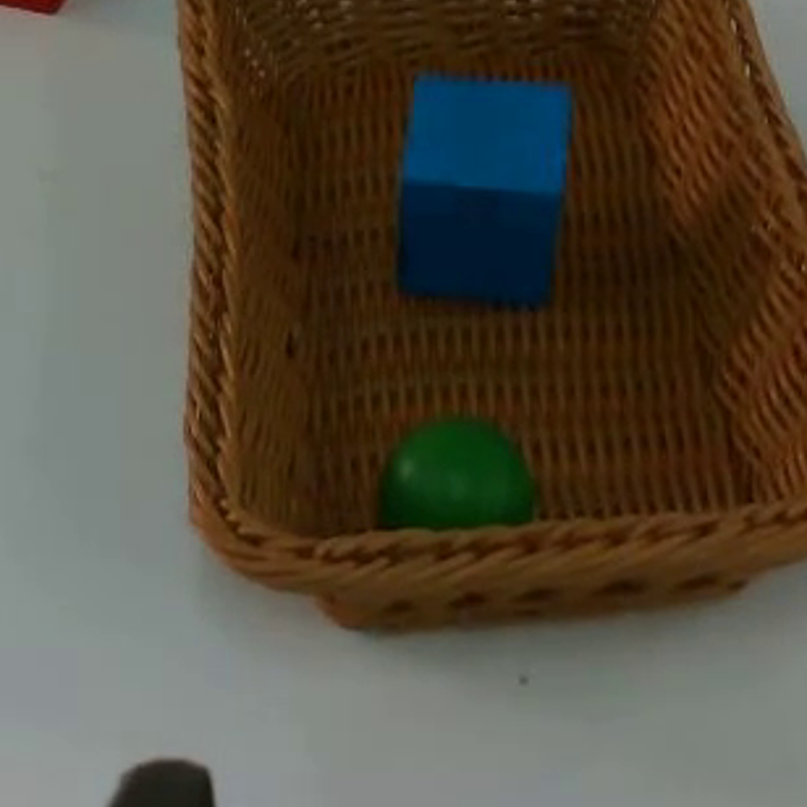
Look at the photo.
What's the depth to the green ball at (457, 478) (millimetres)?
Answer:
About 434 mm.
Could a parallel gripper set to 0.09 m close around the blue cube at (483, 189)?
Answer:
Yes.
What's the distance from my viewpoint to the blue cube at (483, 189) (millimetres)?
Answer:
About 485 mm.
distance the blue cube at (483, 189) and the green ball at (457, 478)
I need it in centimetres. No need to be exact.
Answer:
About 10 cm.
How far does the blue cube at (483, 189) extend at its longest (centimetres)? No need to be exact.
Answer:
About 7 cm.
